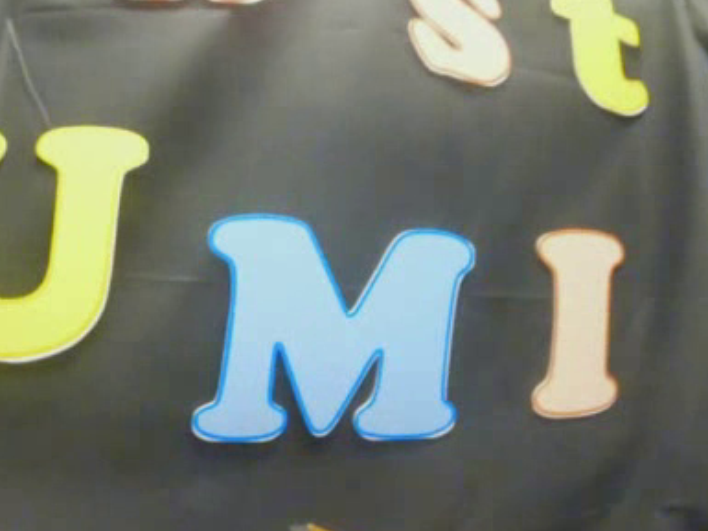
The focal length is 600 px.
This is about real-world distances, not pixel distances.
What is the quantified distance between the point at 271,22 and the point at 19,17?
34.9 centimetres

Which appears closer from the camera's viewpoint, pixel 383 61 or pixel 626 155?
pixel 383 61

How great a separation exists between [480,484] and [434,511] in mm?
80

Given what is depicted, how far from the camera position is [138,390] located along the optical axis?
642mm

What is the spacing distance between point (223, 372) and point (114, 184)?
29.0cm

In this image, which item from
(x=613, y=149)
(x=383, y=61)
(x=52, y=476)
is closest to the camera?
(x=52, y=476)

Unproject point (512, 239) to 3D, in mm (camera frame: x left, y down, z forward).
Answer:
(-233, -42, 837)

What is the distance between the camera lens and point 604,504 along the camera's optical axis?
34.31 inches

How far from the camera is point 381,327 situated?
753mm

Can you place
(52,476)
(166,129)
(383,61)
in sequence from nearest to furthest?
(52,476) → (166,129) → (383,61)

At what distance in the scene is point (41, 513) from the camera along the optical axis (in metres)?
0.58

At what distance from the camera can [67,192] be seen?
0.63 metres

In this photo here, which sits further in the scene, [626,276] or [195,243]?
[626,276]

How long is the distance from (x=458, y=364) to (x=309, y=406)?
21.6 cm

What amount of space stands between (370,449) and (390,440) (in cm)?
3.1

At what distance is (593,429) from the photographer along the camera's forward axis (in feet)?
2.83

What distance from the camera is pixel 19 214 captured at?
62.0 cm

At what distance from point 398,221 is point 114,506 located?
0.55 m

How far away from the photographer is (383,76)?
0.80 meters

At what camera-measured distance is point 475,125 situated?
83.8 centimetres

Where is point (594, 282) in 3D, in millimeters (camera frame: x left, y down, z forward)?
(-387, 25, 875)

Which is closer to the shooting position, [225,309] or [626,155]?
[225,309]

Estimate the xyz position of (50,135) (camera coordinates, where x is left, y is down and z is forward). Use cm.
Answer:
(36.1, -18.9, 63.5)
